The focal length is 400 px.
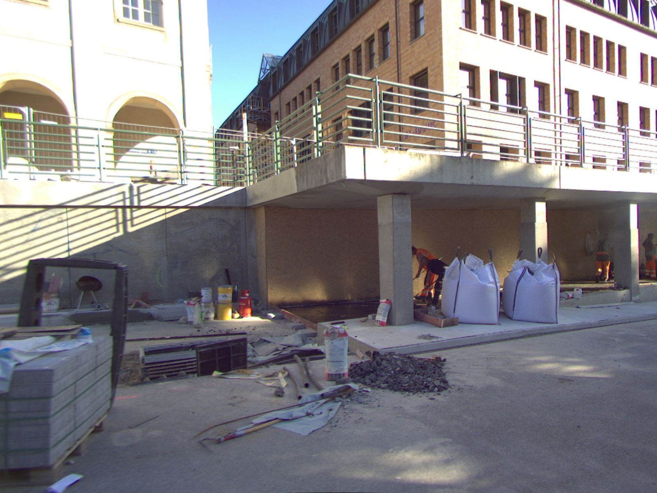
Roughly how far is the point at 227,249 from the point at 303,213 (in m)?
2.18

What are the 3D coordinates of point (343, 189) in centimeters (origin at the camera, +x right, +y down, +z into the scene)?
(31, -112, 823)

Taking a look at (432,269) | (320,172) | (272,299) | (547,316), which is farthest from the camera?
(432,269)

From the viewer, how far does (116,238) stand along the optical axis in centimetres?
939

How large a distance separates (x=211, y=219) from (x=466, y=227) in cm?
848

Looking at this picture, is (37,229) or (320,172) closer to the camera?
(320,172)

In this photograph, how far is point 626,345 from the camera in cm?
614

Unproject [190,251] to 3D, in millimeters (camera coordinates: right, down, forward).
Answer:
(-3438, 123, 10178)

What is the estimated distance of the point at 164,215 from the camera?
991 centimetres

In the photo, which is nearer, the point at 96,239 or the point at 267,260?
the point at 96,239

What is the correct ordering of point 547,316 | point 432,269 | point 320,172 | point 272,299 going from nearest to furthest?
point 320,172 → point 547,316 → point 272,299 → point 432,269

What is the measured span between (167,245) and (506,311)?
791 cm

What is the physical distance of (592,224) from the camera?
1725 cm

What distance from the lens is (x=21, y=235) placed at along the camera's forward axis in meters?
8.53

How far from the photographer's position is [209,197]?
407 inches

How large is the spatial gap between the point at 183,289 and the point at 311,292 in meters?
3.27

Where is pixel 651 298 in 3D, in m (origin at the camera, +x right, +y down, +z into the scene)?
(9.29, 1.43, 11.42)

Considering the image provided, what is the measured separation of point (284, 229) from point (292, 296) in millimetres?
1713

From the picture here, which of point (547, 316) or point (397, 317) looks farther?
point (547, 316)

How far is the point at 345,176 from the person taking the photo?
6535 millimetres

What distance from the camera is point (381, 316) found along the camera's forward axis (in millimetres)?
7276

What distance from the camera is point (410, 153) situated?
7.05 metres

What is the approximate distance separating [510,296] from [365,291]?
4.64 metres
